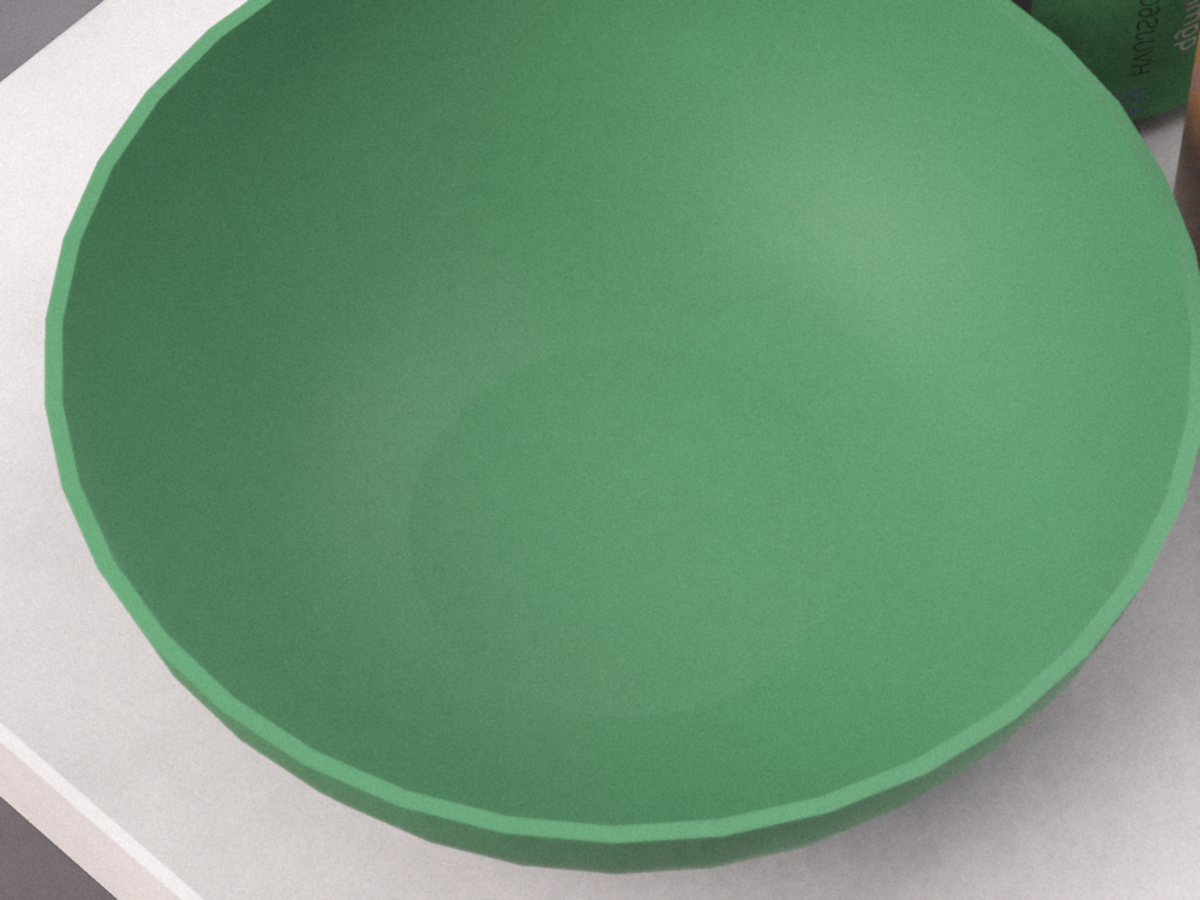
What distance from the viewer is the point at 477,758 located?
2.414ft

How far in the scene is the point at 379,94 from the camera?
0.779 metres

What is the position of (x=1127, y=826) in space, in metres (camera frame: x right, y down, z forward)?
(0.091, 0.065, 0.738)

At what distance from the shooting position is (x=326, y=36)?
768 millimetres

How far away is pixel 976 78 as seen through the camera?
764 mm

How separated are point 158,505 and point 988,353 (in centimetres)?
15.1

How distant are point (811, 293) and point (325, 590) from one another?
4.22 inches

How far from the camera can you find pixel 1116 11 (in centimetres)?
78.5

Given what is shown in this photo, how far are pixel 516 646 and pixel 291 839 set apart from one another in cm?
5.3

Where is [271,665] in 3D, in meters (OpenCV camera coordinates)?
(-0.056, 0.037, 0.731)

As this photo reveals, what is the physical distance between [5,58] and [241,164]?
21.6cm

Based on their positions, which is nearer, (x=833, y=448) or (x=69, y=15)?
(x=833, y=448)

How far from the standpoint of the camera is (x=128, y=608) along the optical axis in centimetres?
68.7

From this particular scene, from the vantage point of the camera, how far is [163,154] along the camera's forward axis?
749mm

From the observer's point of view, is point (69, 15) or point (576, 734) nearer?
point (576, 734)

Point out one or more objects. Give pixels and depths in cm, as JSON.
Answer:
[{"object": "bowl", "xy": [625, 404], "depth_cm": 78.2}]

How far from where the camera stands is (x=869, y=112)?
0.780 meters

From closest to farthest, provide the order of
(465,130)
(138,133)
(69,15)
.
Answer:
(138,133) < (465,130) < (69,15)
